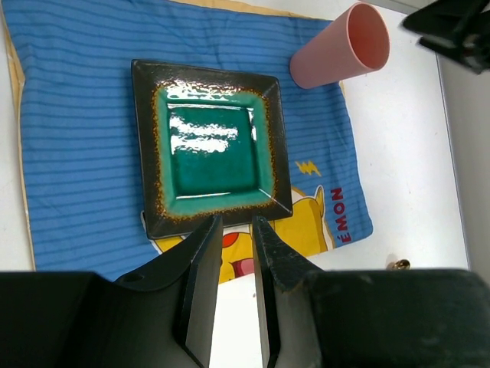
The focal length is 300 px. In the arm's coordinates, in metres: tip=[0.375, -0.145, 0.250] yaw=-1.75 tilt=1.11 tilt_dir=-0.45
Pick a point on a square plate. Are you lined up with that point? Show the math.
Square plate: at (211, 124)
Spot straight below the gripper: (151, 227)
Error right in the picture ≈ 0.072 m
Error up in the picture ≈ 0.135 m
Picture right, in the arm's axes = (cos(yaw), sin(yaw)) = (cos(-1.75), sin(-1.75)) = (-0.178, -0.984)
Picture up, in the arm's axes = (-sin(yaw), cos(yaw)) = (0.984, -0.178)
Move = error right × picture right + error up × picture up = 0.072 × (-0.178, -0.984) + 0.135 × (0.984, -0.178) = (0.120, -0.095) m
Target = tip + move = (0.375, -0.145) + (0.120, -0.095) = (0.495, -0.240) m
Length of the move = √(0.120² + (-0.095)²) = 0.153 m
Lined up (within 0.02 m)? 0.153 ≥ 0.02, so no
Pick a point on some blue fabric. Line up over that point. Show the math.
Blue fabric: at (77, 46)
Spot straight below the gripper: (151, 227)
Error right in the picture ≈ -0.088 m
Error up in the picture ≈ 0.196 m
Picture right, in the arm's axes = (cos(yaw), sin(yaw)) = (cos(-1.75), sin(-1.75)) = (-0.178, -0.984)
Picture up, in the arm's axes = (-sin(yaw), cos(yaw)) = (0.984, -0.178)
Move = error right × picture right + error up × picture up = -0.088 × (-0.178, -0.984) + 0.196 × (0.984, -0.178) = (0.209, 0.052) m
Target = tip + move = (0.375, -0.145) + (0.209, 0.052) = (0.584, -0.093) m
Length of the move = √(0.209² + 0.052²) = 0.215 m
Lined up before moving (within 0.02 m)? 0.215 ≥ 0.02, so no
